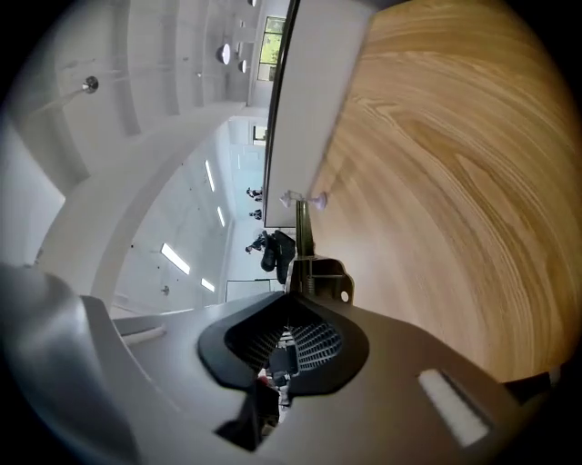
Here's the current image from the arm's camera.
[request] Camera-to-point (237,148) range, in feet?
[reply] 15.9 ft
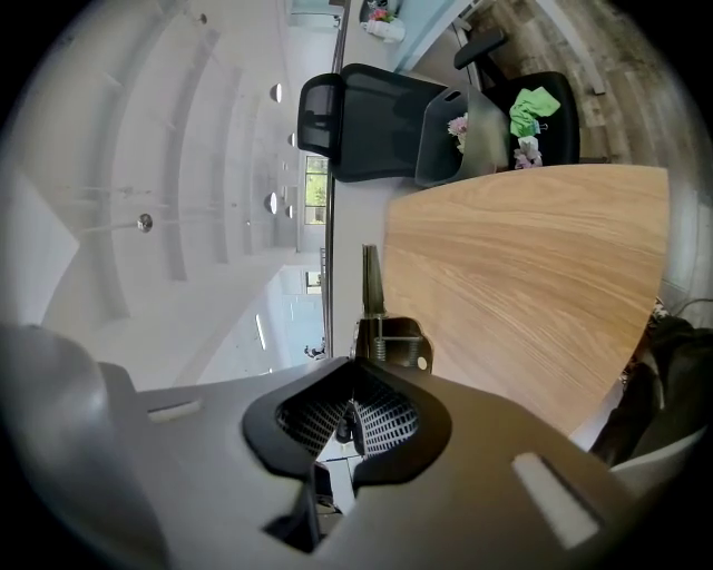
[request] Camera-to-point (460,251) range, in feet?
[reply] 1.1 ft
